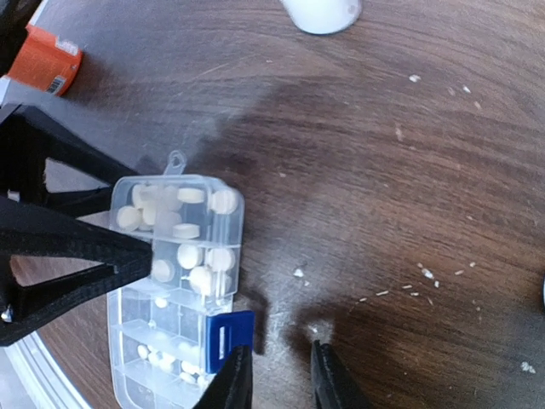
Input: Tell me which is farther from the gripper's fingertips, the orange bottle or the white cup.
Output: orange bottle
Input: If the gripper travels 0.022 metres the way it's pointing, do its fingertips pass the point level with the pill box at pixel (190, 215)? Write 1 for yes and 0 for no.
Output: 0
Input: Direction check: does moving the white cup to the pill box at pixel (190, 215) mean going left or right in the image?
Output: left
